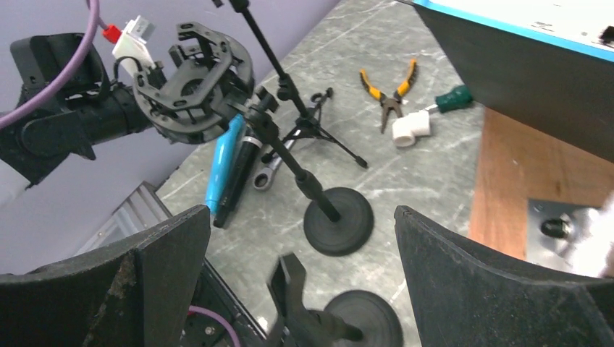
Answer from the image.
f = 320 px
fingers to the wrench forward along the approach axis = 28.2cm.
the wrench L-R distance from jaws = 8.7cm left.
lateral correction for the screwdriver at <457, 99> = Right.
